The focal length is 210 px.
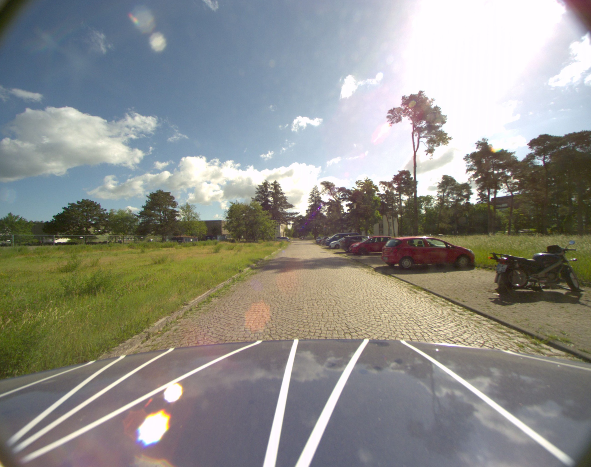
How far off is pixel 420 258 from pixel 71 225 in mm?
102004

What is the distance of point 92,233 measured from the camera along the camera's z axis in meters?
74.9

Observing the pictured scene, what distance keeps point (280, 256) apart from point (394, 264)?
994cm

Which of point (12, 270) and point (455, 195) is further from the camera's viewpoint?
point (455, 195)

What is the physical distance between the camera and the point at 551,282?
539 cm

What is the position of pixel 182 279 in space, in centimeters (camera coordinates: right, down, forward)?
(-408, 158, 743)

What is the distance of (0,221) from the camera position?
2921 inches

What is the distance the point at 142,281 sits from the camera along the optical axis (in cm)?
729

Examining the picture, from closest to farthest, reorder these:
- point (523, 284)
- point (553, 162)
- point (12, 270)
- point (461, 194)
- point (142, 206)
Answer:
point (523, 284) < point (12, 270) < point (553, 162) < point (461, 194) < point (142, 206)

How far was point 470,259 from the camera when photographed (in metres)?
9.18

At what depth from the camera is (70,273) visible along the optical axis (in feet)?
30.6

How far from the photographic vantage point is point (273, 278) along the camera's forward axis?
843 centimetres

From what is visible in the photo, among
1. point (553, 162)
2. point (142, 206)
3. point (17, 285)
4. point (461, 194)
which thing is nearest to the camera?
point (17, 285)

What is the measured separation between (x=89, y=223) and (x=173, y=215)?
93.6ft

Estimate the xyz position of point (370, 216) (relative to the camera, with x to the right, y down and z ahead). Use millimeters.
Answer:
(21453, -5600, 60214)

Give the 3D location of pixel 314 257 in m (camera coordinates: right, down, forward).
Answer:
(1.48, 1.78, 16.84)

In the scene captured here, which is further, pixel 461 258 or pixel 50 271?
pixel 50 271

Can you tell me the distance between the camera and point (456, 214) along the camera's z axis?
207 ft

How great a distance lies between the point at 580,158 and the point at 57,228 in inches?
5285

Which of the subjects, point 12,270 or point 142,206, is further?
point 142,206

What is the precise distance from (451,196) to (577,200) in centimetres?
3436

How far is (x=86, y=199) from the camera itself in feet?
254

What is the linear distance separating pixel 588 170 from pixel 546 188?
5017 millimetres
